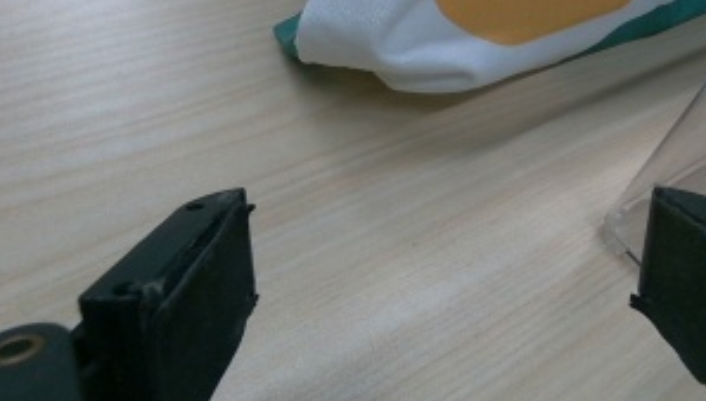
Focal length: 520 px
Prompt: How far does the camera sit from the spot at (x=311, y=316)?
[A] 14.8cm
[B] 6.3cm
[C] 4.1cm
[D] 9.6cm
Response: A

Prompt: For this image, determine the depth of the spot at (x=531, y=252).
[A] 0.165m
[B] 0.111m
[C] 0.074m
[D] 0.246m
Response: A

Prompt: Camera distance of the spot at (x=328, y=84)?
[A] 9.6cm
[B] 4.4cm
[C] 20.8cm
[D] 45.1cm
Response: C

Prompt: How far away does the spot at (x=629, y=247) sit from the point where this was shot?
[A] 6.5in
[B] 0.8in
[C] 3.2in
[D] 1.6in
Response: A

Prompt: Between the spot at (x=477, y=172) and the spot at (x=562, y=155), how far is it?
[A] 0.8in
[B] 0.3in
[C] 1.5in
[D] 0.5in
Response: C

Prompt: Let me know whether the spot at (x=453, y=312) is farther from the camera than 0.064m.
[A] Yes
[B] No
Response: A

